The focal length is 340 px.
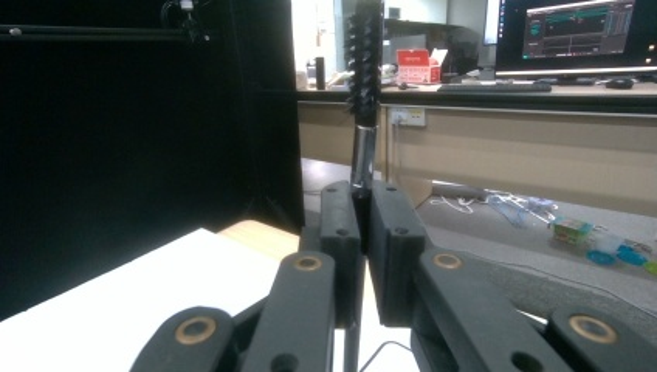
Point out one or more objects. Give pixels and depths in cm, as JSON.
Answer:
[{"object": "slim brush", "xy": [364, 53], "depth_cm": 8.7}]

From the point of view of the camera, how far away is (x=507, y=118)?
1.309 metres

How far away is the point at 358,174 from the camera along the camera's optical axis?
0.100 meters

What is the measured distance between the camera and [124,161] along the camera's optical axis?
106.8cm

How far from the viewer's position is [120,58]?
3.360 ft

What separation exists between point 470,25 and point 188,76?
2.782m

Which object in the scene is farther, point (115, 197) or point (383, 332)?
point (115, 197)

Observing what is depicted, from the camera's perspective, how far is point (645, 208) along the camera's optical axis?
114.8 cm

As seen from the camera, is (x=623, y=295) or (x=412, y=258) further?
(x=623, y=295)

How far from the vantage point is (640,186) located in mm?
1128

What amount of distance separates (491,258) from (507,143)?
548 millimetres

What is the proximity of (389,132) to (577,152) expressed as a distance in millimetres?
751

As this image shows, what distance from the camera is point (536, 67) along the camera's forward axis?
1.526 m

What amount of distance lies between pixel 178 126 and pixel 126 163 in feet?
0.739

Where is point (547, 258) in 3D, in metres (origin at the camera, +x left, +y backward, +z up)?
(-1.001, -1.524, -0.329)

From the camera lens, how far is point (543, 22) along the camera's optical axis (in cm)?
145.3

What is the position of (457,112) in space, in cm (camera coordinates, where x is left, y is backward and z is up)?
(-54.3, -140.6, 30.7)

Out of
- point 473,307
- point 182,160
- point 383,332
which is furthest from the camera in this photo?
point 182,160
